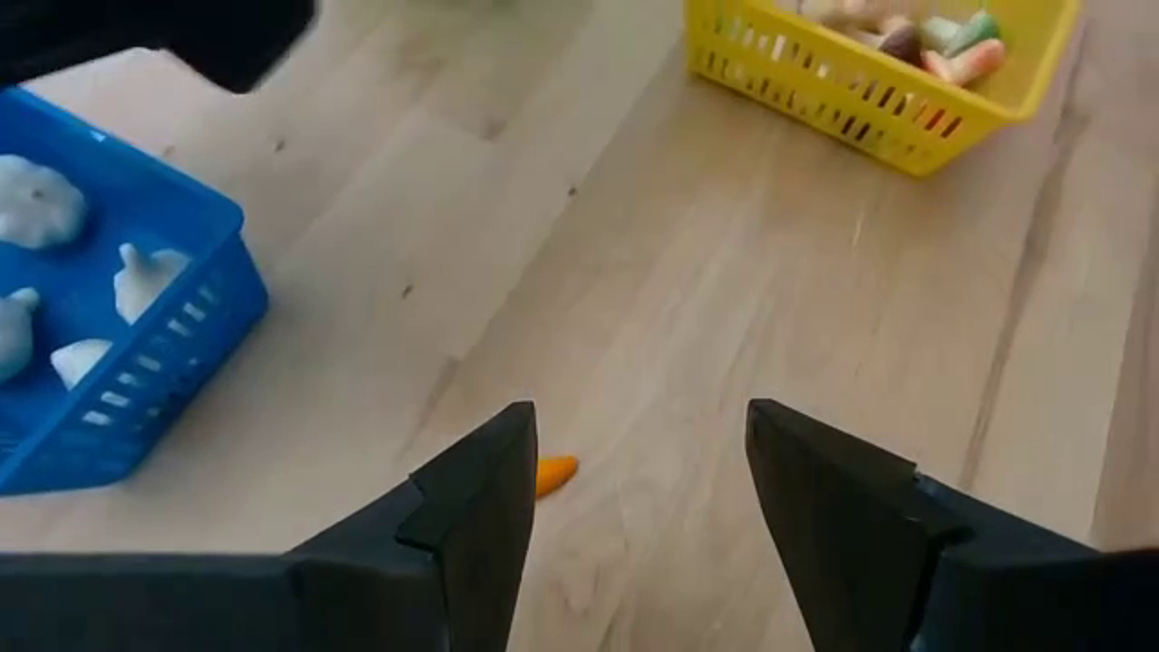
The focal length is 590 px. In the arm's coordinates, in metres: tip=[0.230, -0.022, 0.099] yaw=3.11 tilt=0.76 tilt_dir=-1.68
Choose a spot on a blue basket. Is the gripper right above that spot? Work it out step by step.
Blue basket: pixel (82, 433)
Going straight down, the gripper lands at: (592, 508)
Offset right in the image ≈ -0.158 m
Offset up in the image ≈ 0.017 m
Image right, in the arm's axes = (cos(yaw), sin(yaw)) = (cos(3.11), sin(3.11)) = (-1.000, 0.032)
Image up, in the arm's axes = (-sin(yaw), cos(yaw)) = (-0.032, -1.000)
Move = offset right × image right + offset up × image up = -0.158 × (-1.000, 0.032) + 0.017 × (-0.032, -1.000) = (0.157, -0.022) m
Target = tip + move = (0.230, -0.022) + (0.157, -0.022) = (0.387, -0.044) m
Distance to move = √(0.157² + (-0.022)²) = 0.159 m
Lined up (within 0.02 m)? 0.159 ≥ 0.02, so no
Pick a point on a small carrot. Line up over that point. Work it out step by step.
Small carrot: pixel (556, 468)
Going straight down, the gripper lands at: (592, 508)
Offset right in the image ≈ -0.012 m
Offset up in the image ≈ 0.015 m
Image right, in the arm's axes = (cos(yaw), sin(yaw)) = (cos(3.11), sin(3.11)) = (-1.000, 0.032)
Image up, in the arm's axes = (-sin(yaw), cos(yaw)) = (-0.032, -1.000)
Move = offset right × image right + offset up × image up = -0.012 × (-1.000, 0.032) + 0.015 × (-0.032, -1.000) = (0.012, -0.015) m
Target = tip + move = (0.230, -0.022) + (0.012, -0.015) = (0.242, -0.037) m
Distance to move = √(0.012² + (-0.015)²) = 0.019 m
Lined up to begin with (within 0.02 m)? 0.019 < 0.02, so yes
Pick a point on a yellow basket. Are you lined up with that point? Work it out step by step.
Yellow basket: pixel (766, 53)
Going straight down, the gripper lands at: (592, 508)
Offset right in the image ≈ 0.074 m
Offset up in the image ≈ 0.184 m
Image right, in the arm's axes = (cos(yaw), sin(yaw)) = (cos(3.11), sin(3.11)) = (-1.000, 0.032)
Image up, in the arm's axes = (-sin(yaw), cos(yaw)) = (-0.032, -1.000)
Move = offset right × image right + offset up × image up = 0.074 × (-1.000, 0.032) + 0.184 × (-0.032, -1.000) = (-0.080, -0.182) m
Target = tip + move = (0.230, -0.022) + (-0.080, -0.182) = (0.150, -0.204) m
Distance to move = √((-0.080)² + (-0.182)²) = 0.199 m
Lined up (within 0.02 m)? 0.199 ≥ 0.02, so no
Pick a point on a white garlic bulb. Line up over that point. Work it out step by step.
White garlic bulb: pixel (42, 200)
Going straight down, the gripper lands at: (592, 508)
Offset right in the image ≈ -0.218 m
Offset up in the image ≈ 0.115 m
Image right, in the arm's axes = (cos(yaw), sin(yaw)) = (cos(3.11), sin(3.11)) = (-1.000, 0.032)
Image up, in the arm's axes = (-sin(yaw), cos(yaw)) = (-0.032, -1.000)
Move = offset right × image right + offset up × image up = -0.218 × (-1.000, 0.032) + 0.115 × (-0.032, -1.000) = (0.214, -0.122) m
Target = tip + move = (0.230, -0.022) + (0.214, -0.122) = (0.444, -0.144) m
Distance to move = √(0.214² + (-0.122)²) = 0.246 m
Lined up to begin with (within 0.02 m)? 0.246 ≥ 0.02, so no
